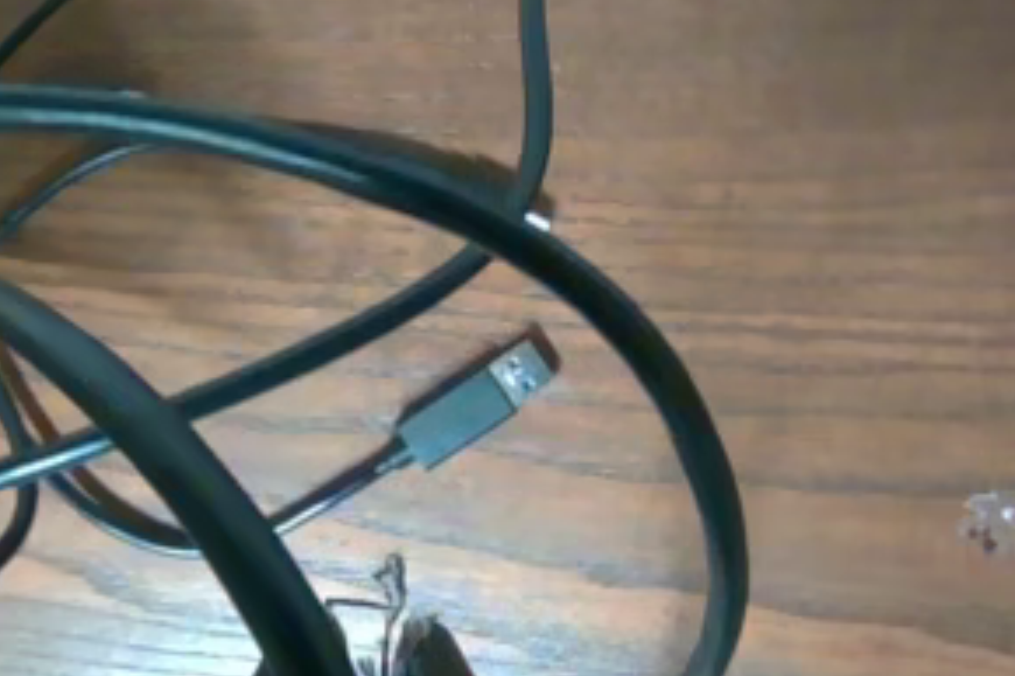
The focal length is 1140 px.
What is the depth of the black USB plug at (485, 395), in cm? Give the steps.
Physical span ~ 4.4 cm
Edge pixels: (403, 451), (552, 351)
Span in pixels = sqrt((552 - 403)**2 + (451 - 351)**2) = 179 px
Depth = focal length * physical span / span in pixels = 1140 * 4.4 / 179 = 28.0 cm
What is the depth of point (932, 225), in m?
0.26
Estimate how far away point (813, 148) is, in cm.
26.9
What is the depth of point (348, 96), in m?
0.29
